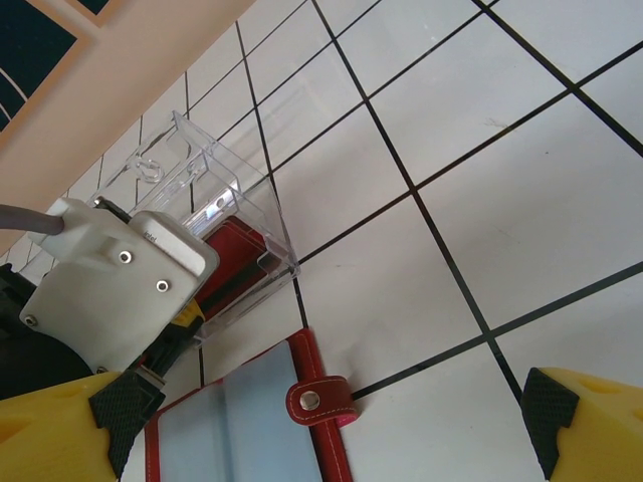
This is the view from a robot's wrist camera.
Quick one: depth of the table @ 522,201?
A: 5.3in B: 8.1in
B: 8.1in
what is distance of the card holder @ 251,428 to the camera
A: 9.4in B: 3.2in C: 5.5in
A: 9.4in
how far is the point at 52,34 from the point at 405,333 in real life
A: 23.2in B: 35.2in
A: 23.2in
